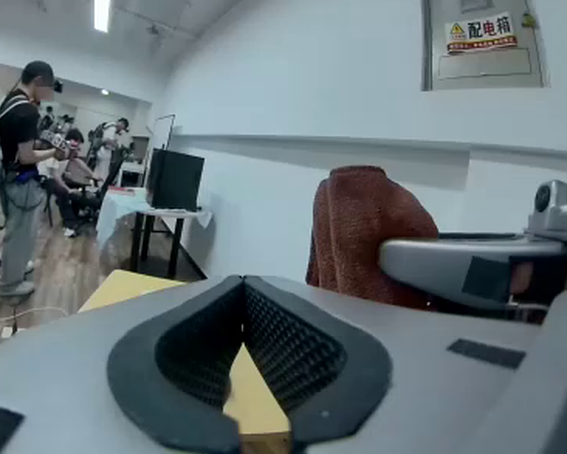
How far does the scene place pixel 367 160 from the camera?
3.782ft

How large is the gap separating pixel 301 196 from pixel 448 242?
4.552ft

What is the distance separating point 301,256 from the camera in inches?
58.19

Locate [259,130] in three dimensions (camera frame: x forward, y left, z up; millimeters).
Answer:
(1589, 162, 691)

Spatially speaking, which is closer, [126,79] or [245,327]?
[245,327]

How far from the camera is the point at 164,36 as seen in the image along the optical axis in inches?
110.11

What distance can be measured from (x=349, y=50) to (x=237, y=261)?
170.9cm

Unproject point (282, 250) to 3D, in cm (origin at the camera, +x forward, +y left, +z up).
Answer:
(159.0, 0.4, -15.4)

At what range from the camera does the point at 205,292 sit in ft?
0.324

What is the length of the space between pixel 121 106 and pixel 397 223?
5558 millimetres

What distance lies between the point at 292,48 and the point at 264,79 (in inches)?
13.09

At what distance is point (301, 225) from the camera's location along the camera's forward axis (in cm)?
148.5

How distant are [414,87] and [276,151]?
1040 millimetres

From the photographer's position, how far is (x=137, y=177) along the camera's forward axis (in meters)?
4.097

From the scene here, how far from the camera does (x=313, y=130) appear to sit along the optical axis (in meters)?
1.248

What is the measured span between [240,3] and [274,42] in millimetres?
1278

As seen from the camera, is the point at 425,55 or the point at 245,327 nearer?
the point at 245,327

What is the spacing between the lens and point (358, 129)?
1.060 m

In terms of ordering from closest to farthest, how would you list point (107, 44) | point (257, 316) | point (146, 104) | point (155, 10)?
1. point (257, 316)
2. point (155, 10)
3. point (107, 44)
4. point (146, 104)

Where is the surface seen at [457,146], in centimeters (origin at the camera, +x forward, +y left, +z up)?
(80.4, -69.6, 27.0)

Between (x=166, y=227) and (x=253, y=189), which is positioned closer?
(x=253, y=189)

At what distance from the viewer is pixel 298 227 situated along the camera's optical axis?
59.15 inches

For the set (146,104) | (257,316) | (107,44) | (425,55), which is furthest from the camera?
(146,104)
